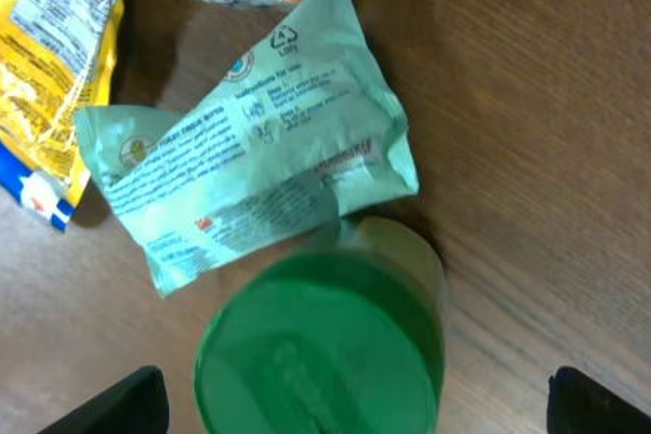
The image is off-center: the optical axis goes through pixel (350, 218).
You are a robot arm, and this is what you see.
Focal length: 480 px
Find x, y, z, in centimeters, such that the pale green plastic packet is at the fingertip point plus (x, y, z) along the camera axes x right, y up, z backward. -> -4.1, 4.9, -6.3
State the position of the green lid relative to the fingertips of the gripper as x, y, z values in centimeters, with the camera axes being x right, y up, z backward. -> -0.7, -0.1, -2.6
